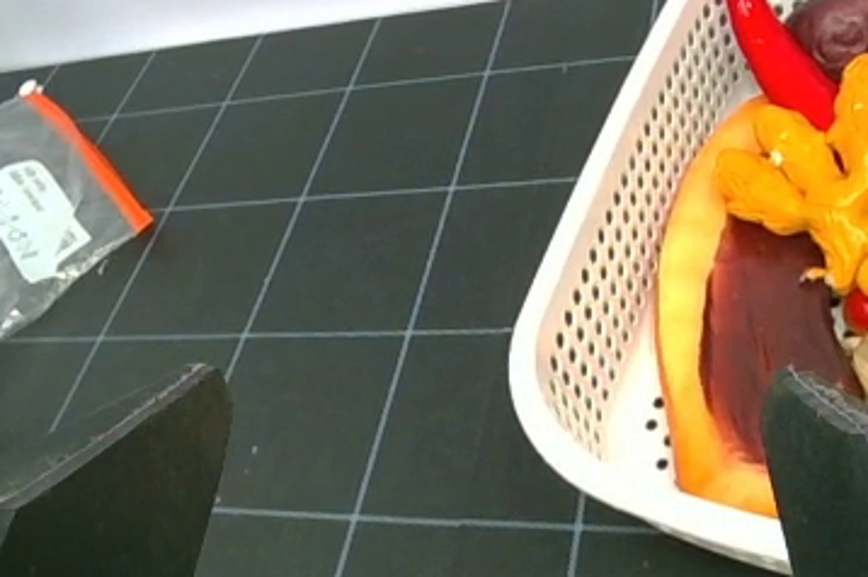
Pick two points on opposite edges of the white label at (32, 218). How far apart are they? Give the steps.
Actual span ≈ 5.0 cm
Opposite edges: (1, 238), (65, 199)
Span in pixels = √((65 − 1)² + (238 − 199)²) = 75 px
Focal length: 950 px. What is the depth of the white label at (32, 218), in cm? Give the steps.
Distance = focal length × actual span / span in pixels = 950 × 5.0 / 75 = 63.3 cm
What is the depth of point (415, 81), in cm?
65.4
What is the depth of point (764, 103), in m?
0.489
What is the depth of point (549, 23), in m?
0.653
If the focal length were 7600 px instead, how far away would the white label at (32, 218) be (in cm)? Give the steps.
Distance = focal length × actual span / span in pixels = 7600 × 5.0 / 75 = 506.7 cm
